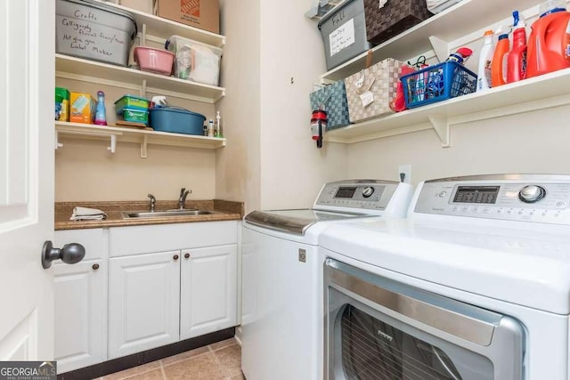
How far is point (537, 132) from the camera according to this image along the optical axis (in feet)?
4.02

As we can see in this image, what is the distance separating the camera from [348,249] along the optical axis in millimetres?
832

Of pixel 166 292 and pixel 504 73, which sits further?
pixel 166 292

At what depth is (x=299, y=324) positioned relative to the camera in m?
1.04

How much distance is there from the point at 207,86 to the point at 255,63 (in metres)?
0.52

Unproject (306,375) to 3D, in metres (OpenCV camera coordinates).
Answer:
(0.08, 0.65, 1.00)

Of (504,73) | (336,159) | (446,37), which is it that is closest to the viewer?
(504,73)

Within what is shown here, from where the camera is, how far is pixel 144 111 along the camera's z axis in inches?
77.3

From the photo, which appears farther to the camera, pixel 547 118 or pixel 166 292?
pixel 166 292

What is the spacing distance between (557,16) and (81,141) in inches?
103

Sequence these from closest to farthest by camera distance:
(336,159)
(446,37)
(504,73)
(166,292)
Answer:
(504,73), (446,37), (166,292), (336,159)

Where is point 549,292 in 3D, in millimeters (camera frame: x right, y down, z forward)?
(420, 162, 450)

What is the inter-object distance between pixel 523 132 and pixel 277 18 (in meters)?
1.53

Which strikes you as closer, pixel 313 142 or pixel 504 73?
pixel 504 73

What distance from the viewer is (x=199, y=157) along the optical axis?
245 cm

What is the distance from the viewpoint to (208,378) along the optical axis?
1.62 metres

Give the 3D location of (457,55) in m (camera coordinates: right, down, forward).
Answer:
(0.77, -0.60, 1.27)

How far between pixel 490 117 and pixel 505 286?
1169mm

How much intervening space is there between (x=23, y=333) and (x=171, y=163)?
192 cm

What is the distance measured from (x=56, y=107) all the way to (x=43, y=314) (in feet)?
5.13

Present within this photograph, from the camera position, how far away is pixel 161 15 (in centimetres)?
203

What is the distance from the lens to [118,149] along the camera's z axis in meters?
2.15

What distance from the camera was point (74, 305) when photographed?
1504mm
